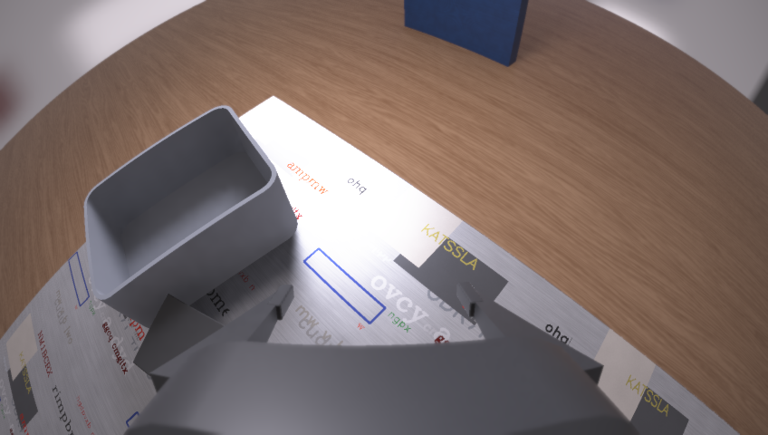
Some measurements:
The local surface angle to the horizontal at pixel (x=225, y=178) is 0 deg.
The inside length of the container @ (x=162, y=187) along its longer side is 0.147 metres.
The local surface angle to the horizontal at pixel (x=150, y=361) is 0 deg.
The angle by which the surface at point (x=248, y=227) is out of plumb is 0 deg.
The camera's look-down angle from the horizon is 56 deg.
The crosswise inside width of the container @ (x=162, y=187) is 0.113 metres.
